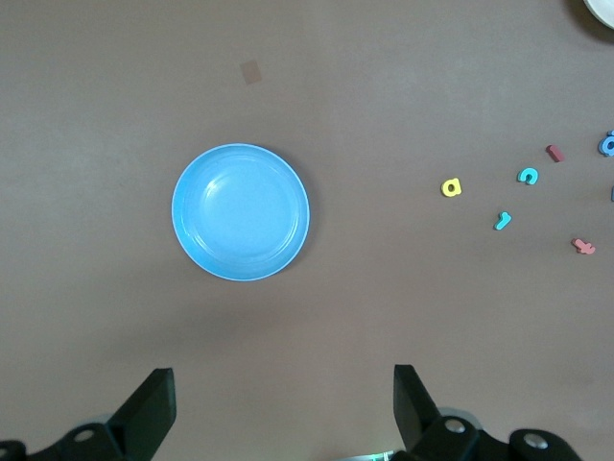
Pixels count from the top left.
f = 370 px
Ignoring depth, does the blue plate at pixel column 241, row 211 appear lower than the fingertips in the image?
No.
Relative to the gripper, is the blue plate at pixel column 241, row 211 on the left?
yes
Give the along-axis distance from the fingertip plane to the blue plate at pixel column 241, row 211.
Still 389 mm.
